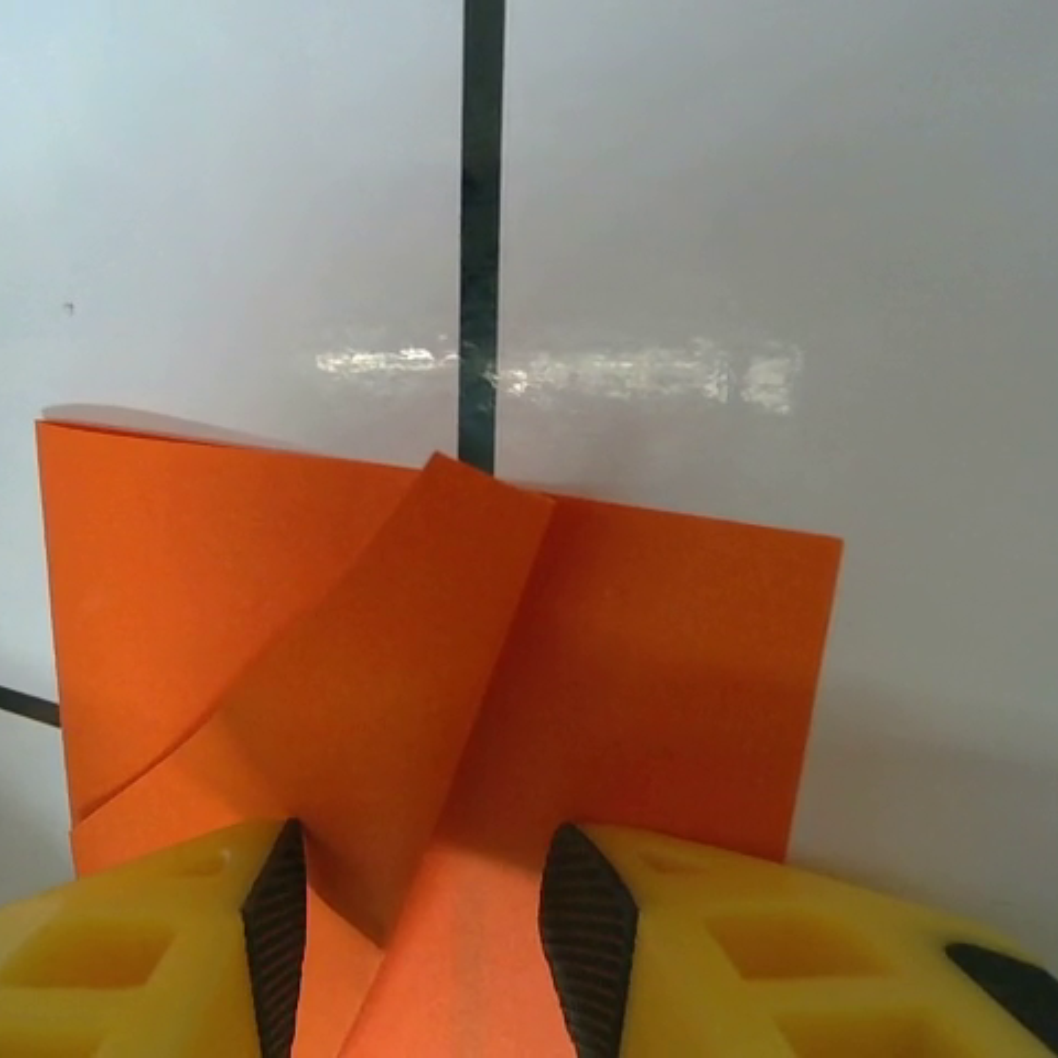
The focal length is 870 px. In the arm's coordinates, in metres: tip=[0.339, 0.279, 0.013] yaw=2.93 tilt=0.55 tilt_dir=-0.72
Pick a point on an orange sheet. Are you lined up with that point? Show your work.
Orange sheet: pixel (437, 662)
Spot straight below the gripper: (456, 841)
Offset right in the picture: about 0.000 m
Offset up in the picture: about 0.021 m
Picture right, in the arm's axes = (cos(yaw), sin(yaw)) = (cos(2.93), sin(2.93)) = (-0.978, 0.210)
Picture up, in the arm's axes = (-sin(yaw), cos(yaw)) = (-0.210, -0.978)
Move = offset right * picture right + offset up * picture up = 0.000 * (-0.978, 0.210) + 0.021 * (-0.210, -0.978) = (-0.004, -0.021) m
Goal = tip + move = (0.339, 0.279) + (-0.004, -0.021) = (0.335, 0.258) m
Length of the move = sqrt((-0.004)^2 + (-0.021)^2) = 0.021 m
Lined up (within 0.02 m)? 0.021 >= 0.02, so no
